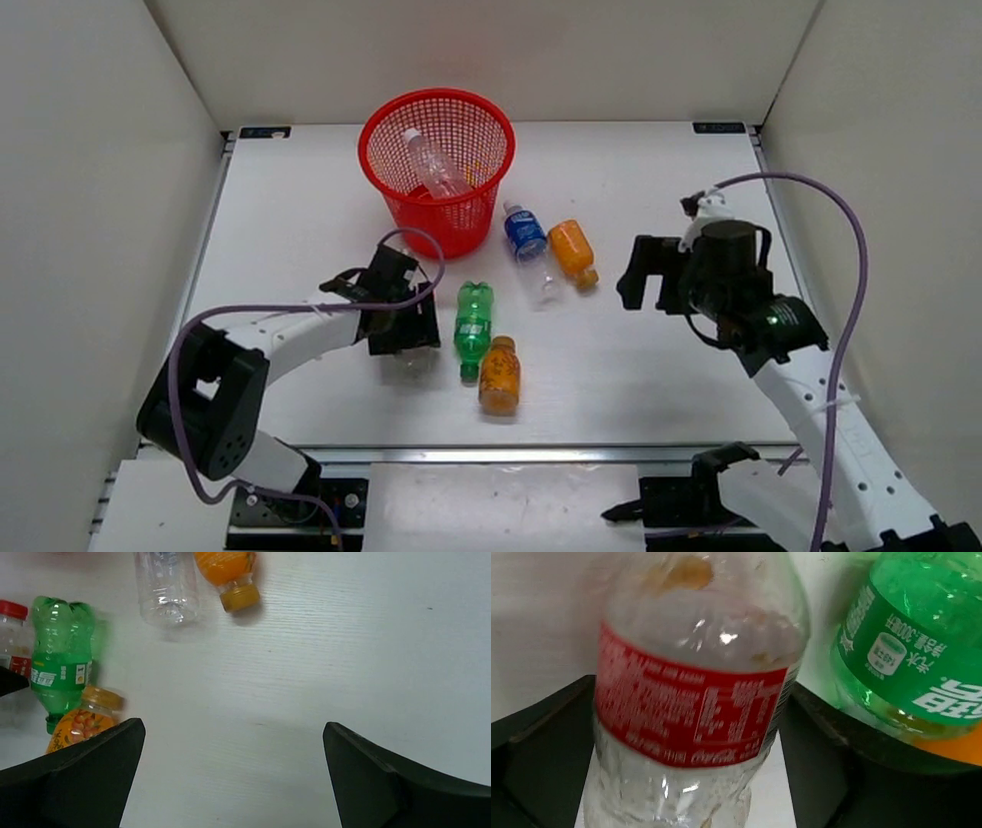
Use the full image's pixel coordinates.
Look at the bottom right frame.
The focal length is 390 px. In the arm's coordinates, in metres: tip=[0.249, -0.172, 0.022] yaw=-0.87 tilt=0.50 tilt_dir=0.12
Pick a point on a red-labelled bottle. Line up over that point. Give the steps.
Red-labelled bottle: at (694, 698)
Going straight down, the gripper lands at: (687, 685)
Gap right in the image ≈ -0.008 m
Gap up in the image ≈ 0.022 m, ignoring height (the point only appears below the landing spot because of the viewpoint)
Image right, in the arm's axes = (cos(yaw), sin(yaw)) = (cos(-0.87), sin(-0.87)) = (0.645, -0.764)
Image up, in the arm's axes = (-sin(yaw), cos(yaw)) = (0.764, 0.645)
Move = gap right × image right + gap up × image up = -0.008 × (0.645, -0.764) + 0.022 × (0.764, 0.645) = (0.012, 0.020) m
Target = tip + move = (0.249, -0.172) + (0.012, 0.020) = (0.261, -0.152) m
Distance to move = √(0.012² + 0.020²) = 0.023 m
Lined up before the move (within 0.02 m)? 0.023 ≥ 0.02, so no
